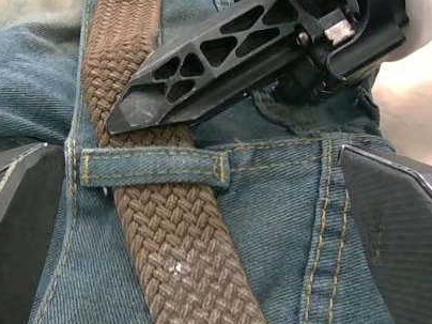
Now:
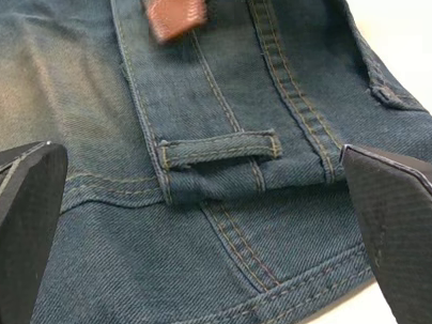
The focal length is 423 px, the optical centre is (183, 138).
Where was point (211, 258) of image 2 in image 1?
hidden
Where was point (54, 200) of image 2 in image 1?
on the gripper
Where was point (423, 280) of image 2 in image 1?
on the gripper
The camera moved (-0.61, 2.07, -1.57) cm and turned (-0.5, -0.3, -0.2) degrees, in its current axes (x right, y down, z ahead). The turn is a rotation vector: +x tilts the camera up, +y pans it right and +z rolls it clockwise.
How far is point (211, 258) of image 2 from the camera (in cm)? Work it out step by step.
Same point in image 1: hidden, so can't triangulate
Depth by eye ≈ 17.9 cm
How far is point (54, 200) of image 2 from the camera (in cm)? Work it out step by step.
Same point in image 1: it moves with the camera, so can't triangulate
Depth by eye ≈ 9.2 cm
